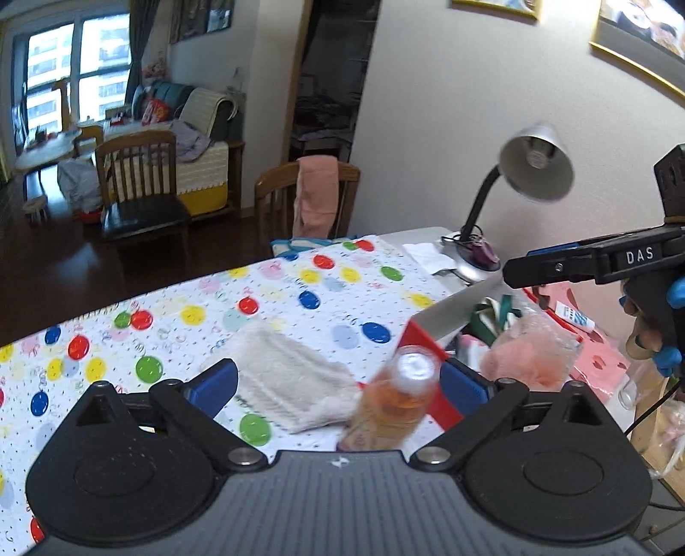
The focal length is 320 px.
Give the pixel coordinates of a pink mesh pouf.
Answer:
(527,359)

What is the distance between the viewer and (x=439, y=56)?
73.2 centimetres

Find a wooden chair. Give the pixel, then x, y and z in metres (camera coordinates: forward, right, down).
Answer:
(284, 176), at (0.985, -0.175, -0.343)

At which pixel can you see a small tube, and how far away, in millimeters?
[576,317], 605 millimeters

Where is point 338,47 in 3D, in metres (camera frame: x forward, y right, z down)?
(2.757, -0.009, -2.528)

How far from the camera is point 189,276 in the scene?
1487mm

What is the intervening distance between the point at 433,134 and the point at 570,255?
841 mm

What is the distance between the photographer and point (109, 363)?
36.5 cm

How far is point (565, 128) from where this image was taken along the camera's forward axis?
0.56m

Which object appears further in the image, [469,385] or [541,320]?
[541,320]

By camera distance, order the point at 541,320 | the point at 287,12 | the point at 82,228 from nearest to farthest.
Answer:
the point at 541,320
the point at 287,12
the point at 82,228

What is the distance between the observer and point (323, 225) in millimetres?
1140

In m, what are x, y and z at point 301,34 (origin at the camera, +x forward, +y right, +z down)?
(1.500, -0.228, -1.510)

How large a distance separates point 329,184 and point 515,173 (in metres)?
0.71

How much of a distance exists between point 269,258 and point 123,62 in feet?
12.95

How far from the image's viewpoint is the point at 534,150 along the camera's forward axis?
0.43 metres

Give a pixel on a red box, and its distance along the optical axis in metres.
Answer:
(418, 336), 0.394 metres

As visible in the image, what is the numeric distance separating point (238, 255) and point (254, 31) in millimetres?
1333

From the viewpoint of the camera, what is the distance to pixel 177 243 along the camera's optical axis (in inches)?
64.73

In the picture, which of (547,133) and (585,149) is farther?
(585,149)

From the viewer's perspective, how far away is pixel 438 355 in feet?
1.22

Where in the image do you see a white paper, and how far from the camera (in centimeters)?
[428,257], 71.8 centimeters

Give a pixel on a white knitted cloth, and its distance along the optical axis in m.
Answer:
(291, 385), 0.405 m
